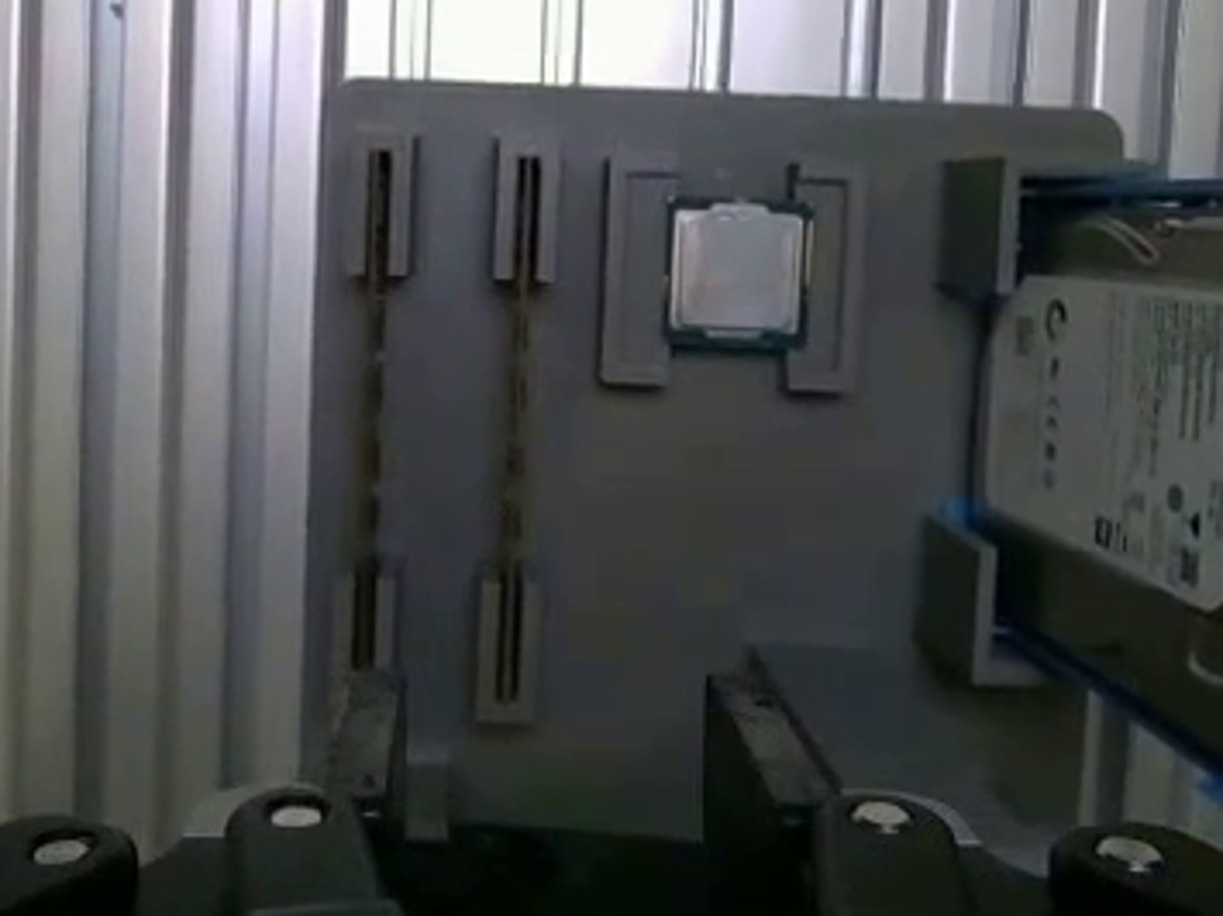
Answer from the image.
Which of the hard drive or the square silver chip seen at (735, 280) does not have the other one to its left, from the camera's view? The square silver chip.
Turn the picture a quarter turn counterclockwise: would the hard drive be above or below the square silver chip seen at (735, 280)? Above.
